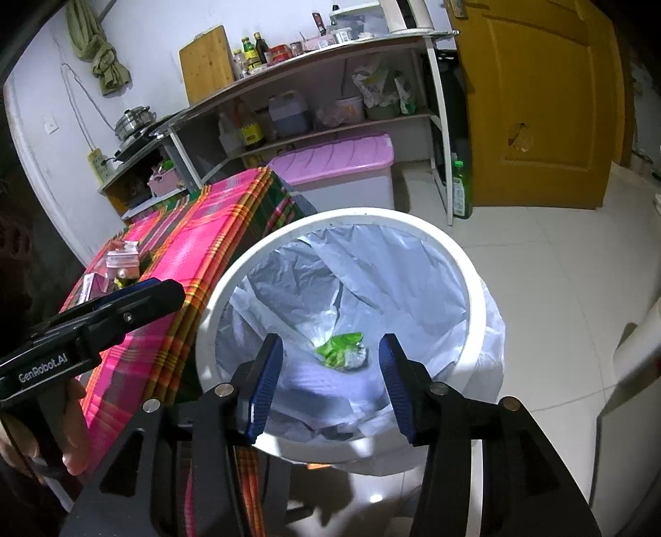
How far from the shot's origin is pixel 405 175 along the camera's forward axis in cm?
125.1

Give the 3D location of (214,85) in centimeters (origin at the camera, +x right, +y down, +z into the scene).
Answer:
(-57.8, -96.9, 90.8)

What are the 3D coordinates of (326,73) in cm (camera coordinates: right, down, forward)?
(-1.1, -95.0, 90.3)

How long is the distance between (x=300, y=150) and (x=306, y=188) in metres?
0.34

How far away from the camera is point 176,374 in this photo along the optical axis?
170 millimetres

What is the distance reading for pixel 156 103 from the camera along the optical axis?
102.5cm

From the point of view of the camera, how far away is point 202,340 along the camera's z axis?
0.651ft

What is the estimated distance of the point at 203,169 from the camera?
993mm

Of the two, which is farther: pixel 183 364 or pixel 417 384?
pixel 183 364

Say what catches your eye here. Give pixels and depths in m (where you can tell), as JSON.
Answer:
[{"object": "tiled floor", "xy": [558, 269]}, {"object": "bin", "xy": [219, 289], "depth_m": 0.239}]

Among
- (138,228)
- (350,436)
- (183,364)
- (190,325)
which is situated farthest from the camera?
(138,228)

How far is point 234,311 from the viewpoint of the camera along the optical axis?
24.6 centimetres

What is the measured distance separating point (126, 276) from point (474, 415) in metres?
0.38

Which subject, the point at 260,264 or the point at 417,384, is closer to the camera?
the point at 417,384

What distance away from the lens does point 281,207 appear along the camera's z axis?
413 mm

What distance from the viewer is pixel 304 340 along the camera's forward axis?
0.34 meters

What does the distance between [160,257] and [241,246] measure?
0.413ft

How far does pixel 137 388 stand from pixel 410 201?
1.17 m
